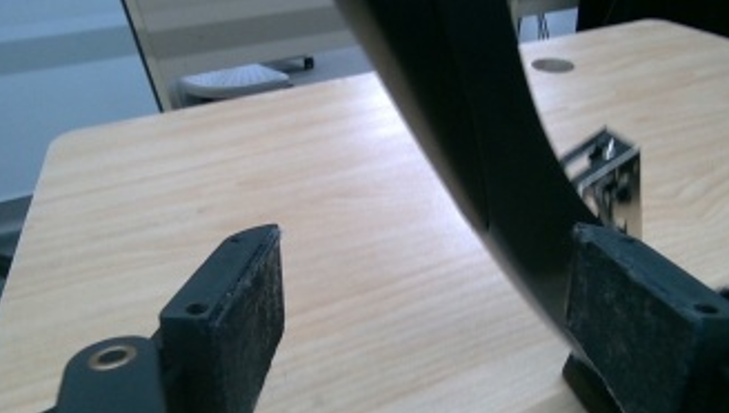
which farther pixel (310,36) or pixel (625,347):
pixel (310,36)
camera-nearest of pixel (10,391) and pixel (430,89):
pixel (430,89)
distance camera to pixel (725,192):
349 mm
pixel (5,198) distance from viewpoint:
1389 mm
point-to-point distance pixel (5,198)–pixel (725,192):
1654 mm
pixel (423,107) range from camera:
106 mm
line length pixel (430,89) to pixel (625,347):
62 mm
